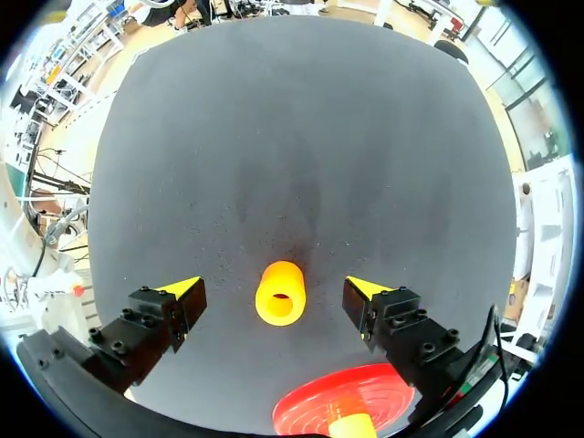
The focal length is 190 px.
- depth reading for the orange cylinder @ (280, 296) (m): 0.10
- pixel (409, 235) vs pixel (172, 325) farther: pixel (409, 235)
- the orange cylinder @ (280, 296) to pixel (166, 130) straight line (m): 0.19
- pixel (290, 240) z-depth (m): 0.15
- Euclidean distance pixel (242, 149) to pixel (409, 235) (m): 0.16
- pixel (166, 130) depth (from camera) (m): 0.16
